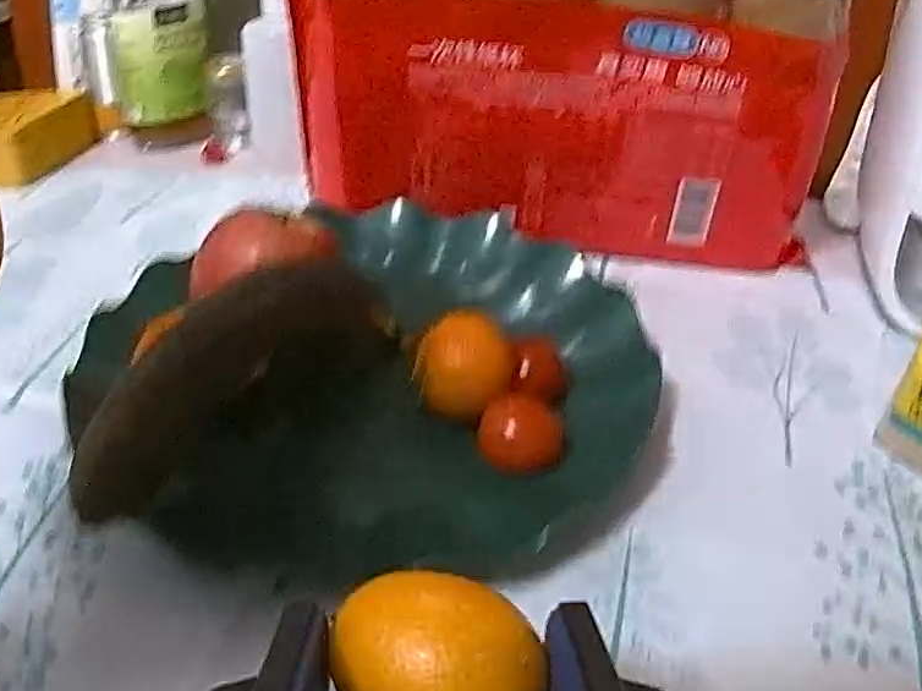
Operator: the small yellow fruit at [443, 669] vs the dark green scalloped plate, which is further away
Options: the dark green scalloped plate | the small yellow fruit
Robot: the dark green scalloped plate
Operator: Quick one: is the red tomato at [517, 438] under 0.59 in wide?
Options: Yes | No
Robot: No
Operator: Need depth of the red tomato at [517, 438] from the camera.
Options: 10 in | 5 in
Robot: 10 in
